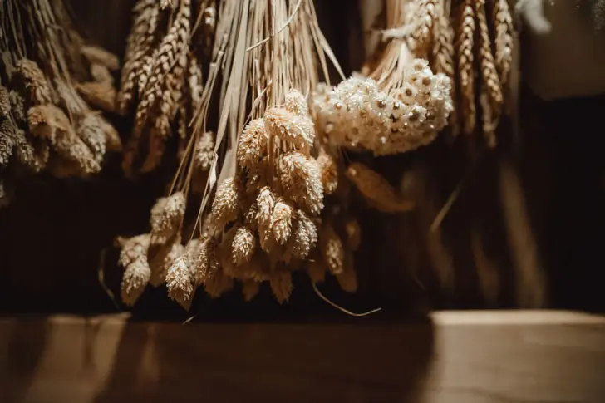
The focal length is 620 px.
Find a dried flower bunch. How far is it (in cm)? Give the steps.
Pixel: (386, 110)
Edges: (322, 122), (450, 100)
Apparent size = sqrt((450 - 322)^2 + (122 - 100)^2) = 130 px
Physical size: about 9.0 cm
Distance = focal length * physical size / apparent size = 620 * 9.0 / 130 = 42.9 cm
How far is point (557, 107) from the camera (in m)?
0.522
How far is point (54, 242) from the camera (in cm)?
55.7
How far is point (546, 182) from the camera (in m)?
0.525
